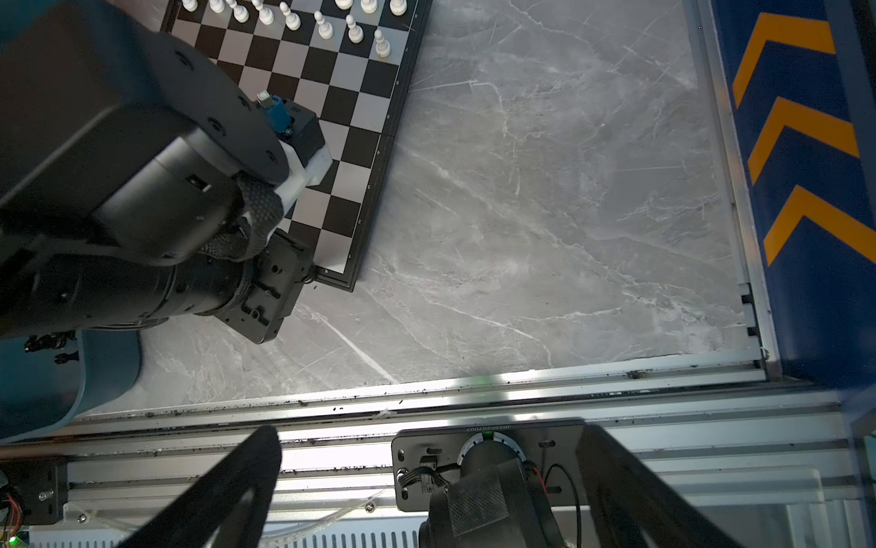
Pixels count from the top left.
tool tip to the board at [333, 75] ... 0.359 m
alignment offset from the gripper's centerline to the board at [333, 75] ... left 0.099 m, up 0.110 m
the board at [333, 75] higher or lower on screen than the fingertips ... higher
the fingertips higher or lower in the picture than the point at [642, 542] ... higher
